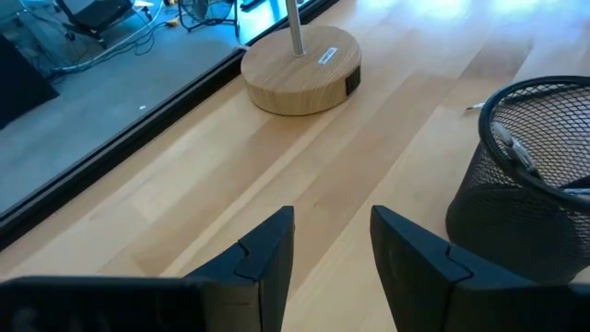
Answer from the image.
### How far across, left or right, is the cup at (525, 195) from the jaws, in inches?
right by 3.9 in

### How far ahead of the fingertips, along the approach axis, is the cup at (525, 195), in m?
0.032 m

